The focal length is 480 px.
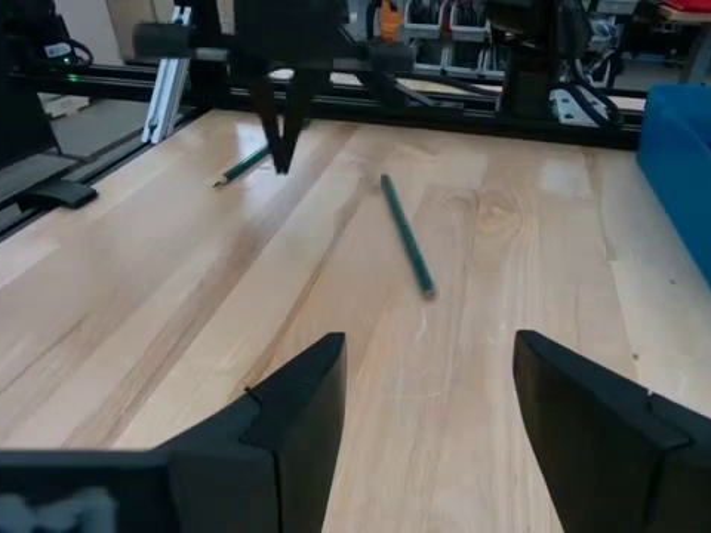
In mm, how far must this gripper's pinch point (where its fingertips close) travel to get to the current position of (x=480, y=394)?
137

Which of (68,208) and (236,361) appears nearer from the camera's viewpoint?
(236,361)

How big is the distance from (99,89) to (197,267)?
42.6 cm

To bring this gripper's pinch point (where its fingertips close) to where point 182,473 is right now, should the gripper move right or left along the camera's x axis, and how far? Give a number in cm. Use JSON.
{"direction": "left", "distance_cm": 3.0}

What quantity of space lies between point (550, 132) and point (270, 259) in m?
0.322

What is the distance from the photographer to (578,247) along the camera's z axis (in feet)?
1.079

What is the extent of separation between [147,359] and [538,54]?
1.419ft

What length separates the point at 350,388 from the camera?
236 millimetres

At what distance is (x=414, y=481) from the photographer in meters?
0.196

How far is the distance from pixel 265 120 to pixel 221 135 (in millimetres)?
176

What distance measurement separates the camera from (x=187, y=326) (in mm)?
274

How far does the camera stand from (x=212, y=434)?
0.063 meters

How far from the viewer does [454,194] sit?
393 millimetres

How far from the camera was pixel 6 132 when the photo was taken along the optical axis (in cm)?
228.7

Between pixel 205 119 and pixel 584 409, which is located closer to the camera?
pixel 584 409

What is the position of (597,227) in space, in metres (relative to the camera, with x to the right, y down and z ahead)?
(0.182, -0.029, 0.350)

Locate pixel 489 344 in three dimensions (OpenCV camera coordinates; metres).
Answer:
(0.073, 0.042, 0.258)

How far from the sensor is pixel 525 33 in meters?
0.445

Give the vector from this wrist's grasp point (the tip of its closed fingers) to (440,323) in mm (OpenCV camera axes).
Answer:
(32, 13, 163)

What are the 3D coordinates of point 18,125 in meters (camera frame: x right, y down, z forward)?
(-1.577, -0.664, 2.335)

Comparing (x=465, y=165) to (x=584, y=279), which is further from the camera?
(x=465, y=165)

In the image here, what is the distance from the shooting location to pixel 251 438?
6.1 centimetres

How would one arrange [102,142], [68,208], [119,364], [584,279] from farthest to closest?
[102,142], [68,208], [584,279], [119,364]

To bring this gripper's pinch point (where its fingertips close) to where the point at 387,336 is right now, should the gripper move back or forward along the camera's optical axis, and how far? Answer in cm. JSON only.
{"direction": "forward", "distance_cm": 15.6}

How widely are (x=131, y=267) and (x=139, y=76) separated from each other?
39.0cm

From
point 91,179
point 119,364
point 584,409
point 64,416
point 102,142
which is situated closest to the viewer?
point 584,409

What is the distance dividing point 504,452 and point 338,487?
7.3 centimetres
